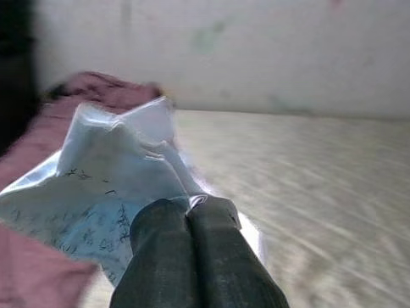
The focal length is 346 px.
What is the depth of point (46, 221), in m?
0.104
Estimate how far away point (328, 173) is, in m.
0.919
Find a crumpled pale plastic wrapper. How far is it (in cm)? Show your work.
Pixel: (100, 191)
Endpoints: (50, 246), (172, 122)
Span in pixels = √((172 − 50)² + (246 − 122)²) = 174 px
True span ≈ 5.6 cm
Depth = focal length × true span / span in pixels = 346 × 5.6 / 174 = 11.1 cm
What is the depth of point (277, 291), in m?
0.065
